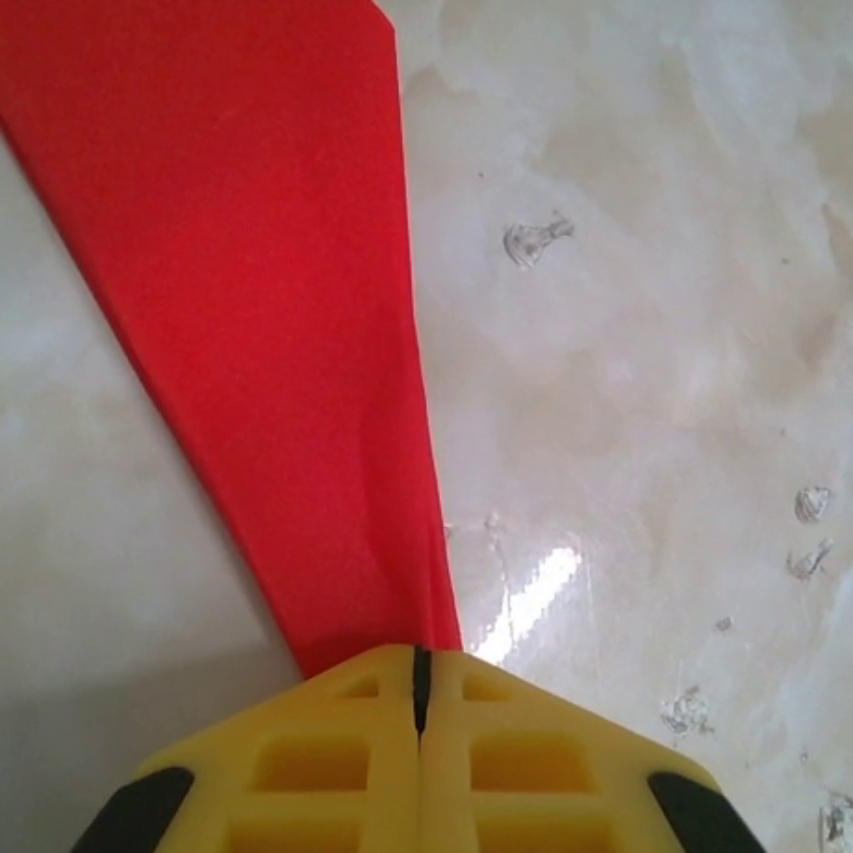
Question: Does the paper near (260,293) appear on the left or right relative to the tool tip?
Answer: left

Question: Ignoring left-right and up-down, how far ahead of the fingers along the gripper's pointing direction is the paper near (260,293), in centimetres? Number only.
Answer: 2.3

